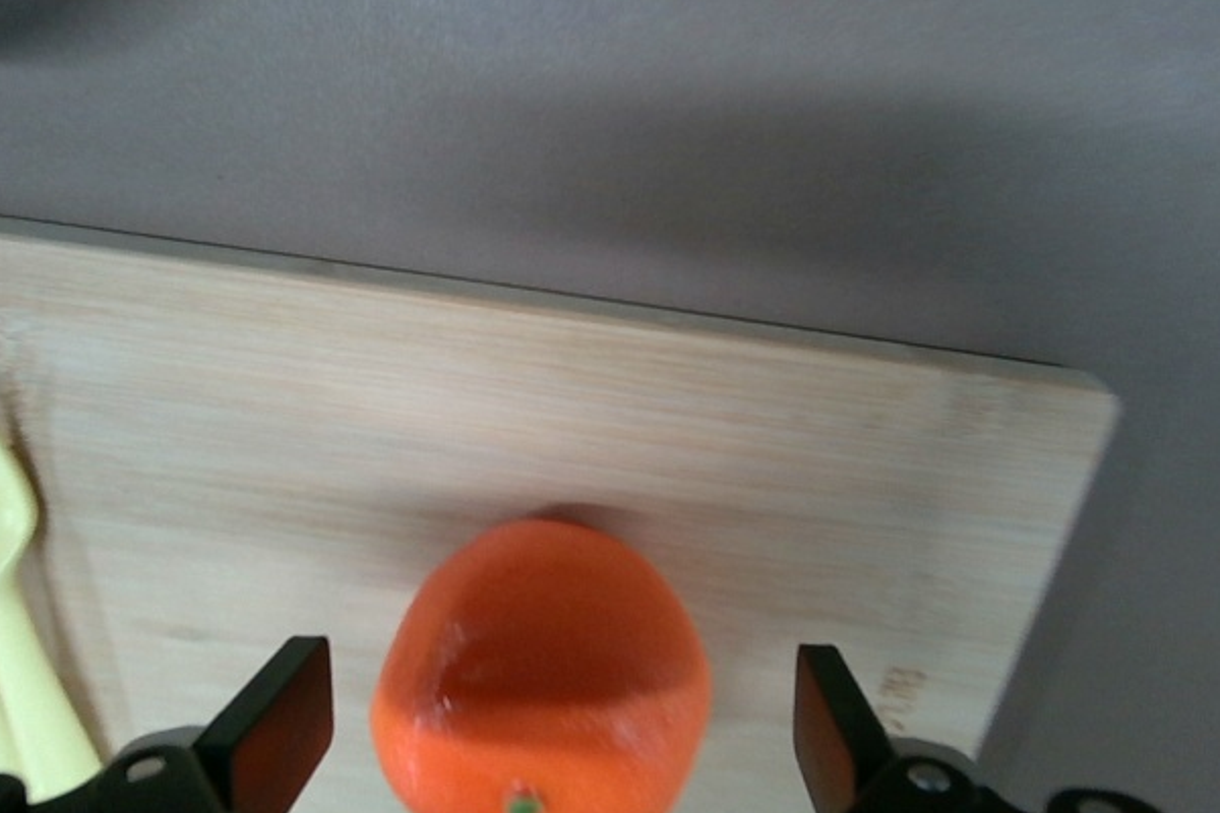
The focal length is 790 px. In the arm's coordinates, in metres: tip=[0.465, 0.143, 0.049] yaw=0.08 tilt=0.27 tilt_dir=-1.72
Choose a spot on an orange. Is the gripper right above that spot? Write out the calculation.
Orange: at (541, 700)
Going straight down, the gripper lands at: (564, 686)
Gap right in the image ≈ -0.002 m
Gap up in the image ≈ 0.007 m
Image right, in the arm's axes = (cos(yaw), sin(yaw)) = (cos(0.08), sin(0.08)) = (0.997, 0.080)
Image up, in the arm's axes = (-sin(yaw), cos(yaw)) = (-0.080, 0.997)
Move = gap right · image right + gap up · image up = -0.002 · (0.997, 0.080) + 0.007 · (-0.080, 0.997) = (-0.003, 0.007) m
Target = tip + move = (0.465, 0.143) + (-0.003, 0.007) = (0.462, 0.150) m
Distance to move = √((-0.003)² + 0.007²) = 0.008 m
Lined up (within 0.02 m)? 0.008 < 0.02, so yes
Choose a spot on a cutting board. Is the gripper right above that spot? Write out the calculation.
Cutting board: at (267, 440)
Going straight down, the gripper lands at: (564, 686)
Gap right in the image ≈ -0.076 m
Gap up in the image ≈ 0.039 m
Image right, in the arm's axes = (cos(yaw), sin(yaw)) = (cos(0.08), sin(0.08)) = (0.997, 0.080)
Image up, in the arm's axes = (-sin(yaw), cos(yaw)) = (-0.080, 0.997)
Move = gap right · image right + gap up · image up = -0.076 · (0.997, 0.080) + 0.039 · (-0.080, 0.997) = (-0.079, 0.033) m
Target = tip + move = (0.465, 0.143) + (-0.079, 0.033) = (0.386, 0.176) m
Distance to move = √((-0.079)² + 0.033²) = 0.086 m
Lined up (within 0.02 m)? 0.086 ≥ 0.02, so no
